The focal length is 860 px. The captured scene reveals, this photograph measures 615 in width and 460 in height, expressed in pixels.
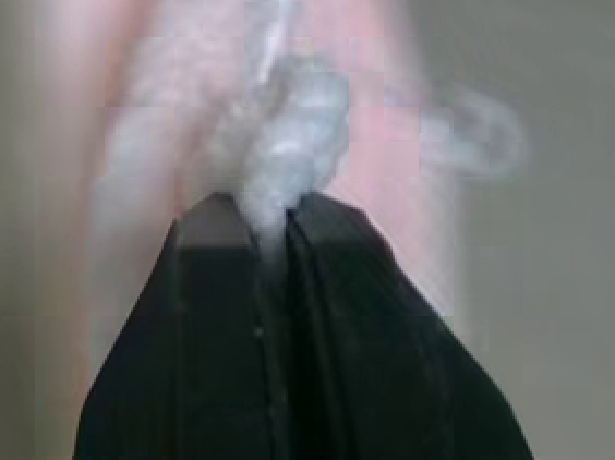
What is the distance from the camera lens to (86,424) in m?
0.07

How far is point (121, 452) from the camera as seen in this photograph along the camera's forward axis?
0.06m

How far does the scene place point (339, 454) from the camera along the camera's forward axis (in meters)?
0.06

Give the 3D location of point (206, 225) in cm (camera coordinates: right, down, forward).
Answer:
(-1.0, 0.0, 8.2)

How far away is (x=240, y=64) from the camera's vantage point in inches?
4.28

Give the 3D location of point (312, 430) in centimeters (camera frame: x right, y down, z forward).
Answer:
(0.0, 1.5, 6.9)

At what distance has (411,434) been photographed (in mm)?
64

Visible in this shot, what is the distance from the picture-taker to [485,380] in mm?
71

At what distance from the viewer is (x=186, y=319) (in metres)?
0.07

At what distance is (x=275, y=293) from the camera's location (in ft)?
0.27

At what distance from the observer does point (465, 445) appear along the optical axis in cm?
6.6

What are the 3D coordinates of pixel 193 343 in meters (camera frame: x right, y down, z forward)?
(-0.009, 0.009, 0.068)

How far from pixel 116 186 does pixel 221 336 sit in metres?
0.04
